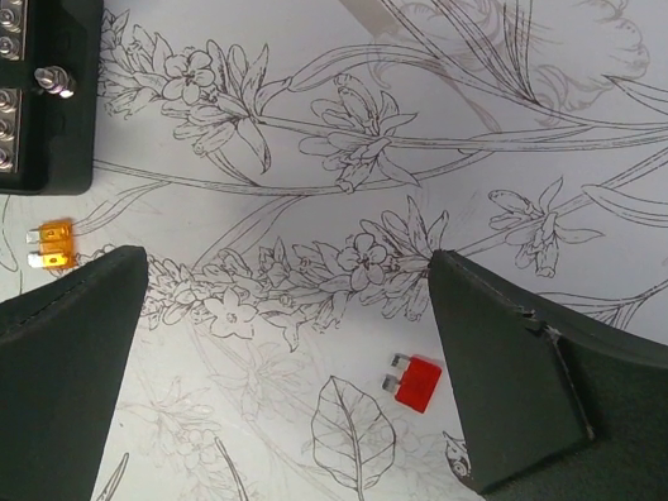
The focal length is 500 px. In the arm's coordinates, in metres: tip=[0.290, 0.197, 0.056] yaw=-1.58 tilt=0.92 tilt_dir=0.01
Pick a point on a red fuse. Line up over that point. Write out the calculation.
Red fuse: at (418, 382)
Where the gripper would land: (283, 251)
Error right in the picture ≈ 0.053 m
Error up in the picture ≈ -0.052 m
Picture right, in the arm's axes = (cos(yaw), sin(yaw)) = (cos(-1.58), sin(-1.58)) = (-0.009, -1.000)
Picture up, in the arm's axes = (-sin(yaw), cos(yaw)) = (1.000, -0.009)
Move = error right * picture right + error up * picture up = 0.053 * (-0.009, -1.000) + (-0.052) * (1.000, -0.009) = (-0.052, -0.053) m
New position = tip + move = (0.290, 0.197) + (-0.052, -0.053) = (0.238, 0.144) m
Length of the move = sqrt((-0.052)^2 + (-0.053)^2) = 0.074 m
Already lined up (within 0.02 m)? 0.074 >= 0.02, so no
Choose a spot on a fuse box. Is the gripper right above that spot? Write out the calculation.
Fuse box: at (65, 8)
Where the gripper would land: (283, 251)
Error right in the picture ≈ -0.073 m
Error up in the picture ≈ 0.084 m
Picture right, in the arm's axes = (cos(yaw), sin(yaw)) = (cos(-1.58), sin(-1.58)) = (-0.009, -1.000)
Picture up, in the arm's axes = (-sin(yaw), cos(yaw)) = (1.000, -0.009)
Move = error right * picture right + error up * picture up = -0.073 * (-0.009, -1.000) + 0.084 * (1.000, -0.009) = (0.085, 0.072) m
New position = tip + move = (0.290, 0.197) + (0.085, 0.072) = (0.375, 0.269) m
Length of the move = sqrt(0.085^2 + 0.072^2) = 0.111 m
Lined up (within 0.02 m)? 0.111 >= 0.02, so no
